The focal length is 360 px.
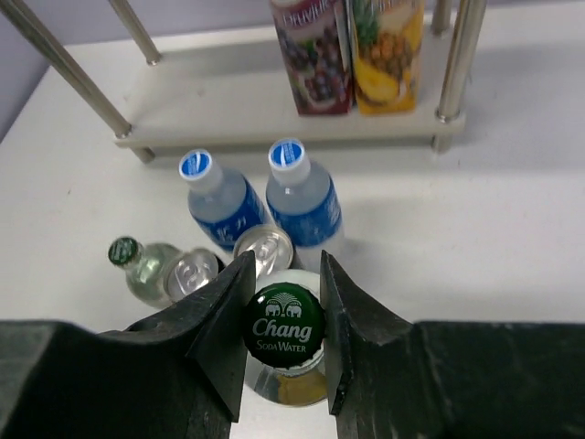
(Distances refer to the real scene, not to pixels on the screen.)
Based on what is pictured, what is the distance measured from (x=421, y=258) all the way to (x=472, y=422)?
1.399ft

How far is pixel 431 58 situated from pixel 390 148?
0.430ft

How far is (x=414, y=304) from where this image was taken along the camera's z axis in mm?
409

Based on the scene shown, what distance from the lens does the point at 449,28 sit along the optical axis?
0.50 meters

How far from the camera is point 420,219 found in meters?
0.46

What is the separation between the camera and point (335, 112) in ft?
1.53

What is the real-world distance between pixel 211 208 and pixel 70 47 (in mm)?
767

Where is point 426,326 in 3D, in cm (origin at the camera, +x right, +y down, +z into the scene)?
(1.2, 1.0, 3.3)

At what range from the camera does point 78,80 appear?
1.483 ft

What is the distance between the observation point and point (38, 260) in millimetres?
545

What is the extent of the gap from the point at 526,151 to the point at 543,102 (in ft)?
0.29

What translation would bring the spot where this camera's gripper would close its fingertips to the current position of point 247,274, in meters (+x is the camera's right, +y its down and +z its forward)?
(-0.013, 0.001, -0.026)

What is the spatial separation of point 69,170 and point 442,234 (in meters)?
0.62

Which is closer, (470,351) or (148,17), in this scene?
(470,351)

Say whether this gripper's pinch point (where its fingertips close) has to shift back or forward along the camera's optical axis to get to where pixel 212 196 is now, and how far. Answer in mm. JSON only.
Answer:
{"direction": "forward", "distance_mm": 159}

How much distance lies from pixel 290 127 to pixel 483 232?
27.7cm

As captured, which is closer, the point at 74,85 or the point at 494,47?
the point at 74,85

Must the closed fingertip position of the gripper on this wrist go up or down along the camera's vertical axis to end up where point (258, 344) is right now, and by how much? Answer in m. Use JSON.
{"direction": "down", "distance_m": 0.021}

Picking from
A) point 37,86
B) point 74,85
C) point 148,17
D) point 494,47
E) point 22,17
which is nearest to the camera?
point 22,17

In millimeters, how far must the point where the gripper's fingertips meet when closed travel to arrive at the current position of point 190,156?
183

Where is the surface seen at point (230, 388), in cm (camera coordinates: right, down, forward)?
(-1.9, 4.6, 9.6)

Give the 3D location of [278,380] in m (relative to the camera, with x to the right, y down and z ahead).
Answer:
(-0.008, 0.062, 0.135)

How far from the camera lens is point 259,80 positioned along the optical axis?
537 millimetres

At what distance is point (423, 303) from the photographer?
0.41 metres

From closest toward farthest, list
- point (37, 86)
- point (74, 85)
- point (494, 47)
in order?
point (74, 85) → point (494, 47) → point (37, 86)

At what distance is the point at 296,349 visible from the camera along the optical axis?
109mm
